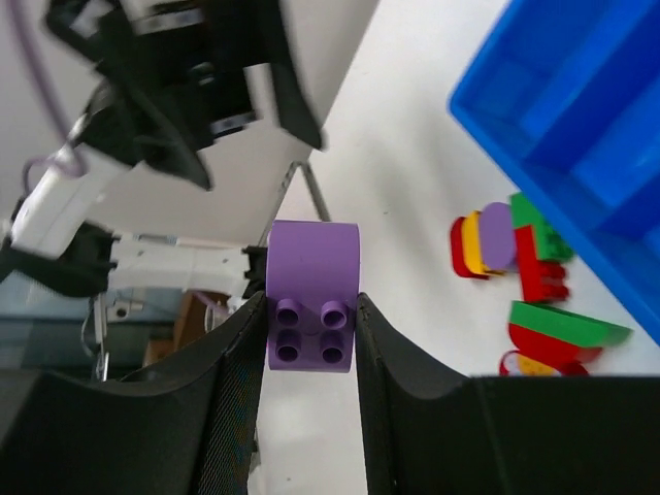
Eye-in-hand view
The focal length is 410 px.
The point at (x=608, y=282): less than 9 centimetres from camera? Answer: Nope
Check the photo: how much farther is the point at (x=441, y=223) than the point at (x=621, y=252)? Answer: 22.6 centimetres
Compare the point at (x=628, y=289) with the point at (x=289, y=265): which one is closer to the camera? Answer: The point at (x=289, y=265)
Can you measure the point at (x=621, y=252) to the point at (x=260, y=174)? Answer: 77.6 centimetres
